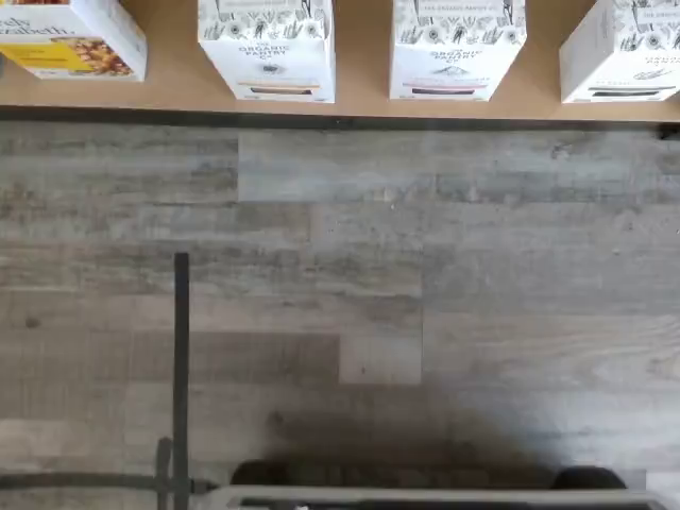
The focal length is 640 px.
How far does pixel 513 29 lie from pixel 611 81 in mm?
152

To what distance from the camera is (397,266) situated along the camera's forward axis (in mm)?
840

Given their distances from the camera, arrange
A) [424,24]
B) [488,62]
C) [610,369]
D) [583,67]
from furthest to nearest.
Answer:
[610,369] > [583,67] > [488,62] > [424,24]

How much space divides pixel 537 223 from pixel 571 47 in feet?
0.728

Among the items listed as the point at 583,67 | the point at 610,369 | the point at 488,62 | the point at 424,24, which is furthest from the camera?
the point at 610,369

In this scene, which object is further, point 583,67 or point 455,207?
point 455,207

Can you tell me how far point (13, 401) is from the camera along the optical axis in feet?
2.788

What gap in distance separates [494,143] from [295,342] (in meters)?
0.370

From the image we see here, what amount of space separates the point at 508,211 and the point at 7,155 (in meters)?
0.672

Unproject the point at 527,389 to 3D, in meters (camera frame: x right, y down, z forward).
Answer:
(0.229, 0.157, 0.826)

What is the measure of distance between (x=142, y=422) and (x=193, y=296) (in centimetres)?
17.5

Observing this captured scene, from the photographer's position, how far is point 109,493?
32.99 inches

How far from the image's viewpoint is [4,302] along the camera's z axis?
857mm

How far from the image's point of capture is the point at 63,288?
0.855 meters

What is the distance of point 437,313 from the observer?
2.737 feet

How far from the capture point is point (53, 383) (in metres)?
0.849

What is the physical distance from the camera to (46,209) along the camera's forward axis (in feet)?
2.825

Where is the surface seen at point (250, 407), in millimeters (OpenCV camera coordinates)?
(-129, 183, 837)

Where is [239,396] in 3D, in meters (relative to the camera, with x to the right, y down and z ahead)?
(-0.143, 0.170, 0.839)

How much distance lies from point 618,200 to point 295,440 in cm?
52.2

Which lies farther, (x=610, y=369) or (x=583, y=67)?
(x=610, y=369)

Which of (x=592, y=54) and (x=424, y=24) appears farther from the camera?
(x=592, y=54)

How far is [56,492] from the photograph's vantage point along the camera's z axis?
2.759ft
